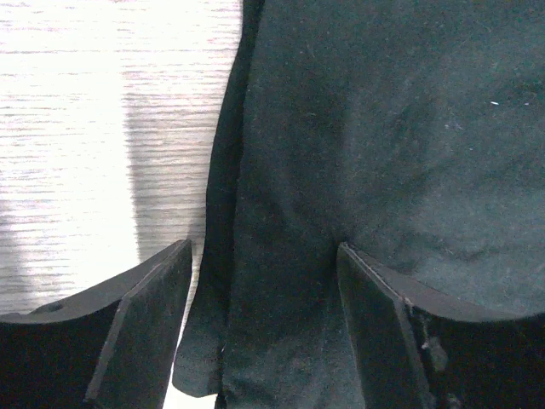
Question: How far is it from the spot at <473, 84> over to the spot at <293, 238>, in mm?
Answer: 97

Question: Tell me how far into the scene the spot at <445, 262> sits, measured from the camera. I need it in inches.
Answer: 6.2

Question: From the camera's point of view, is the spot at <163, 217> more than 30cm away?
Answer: no

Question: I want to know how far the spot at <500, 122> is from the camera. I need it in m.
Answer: 0.140

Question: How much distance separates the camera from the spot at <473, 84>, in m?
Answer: 0.134

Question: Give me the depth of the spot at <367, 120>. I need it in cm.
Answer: 13.6

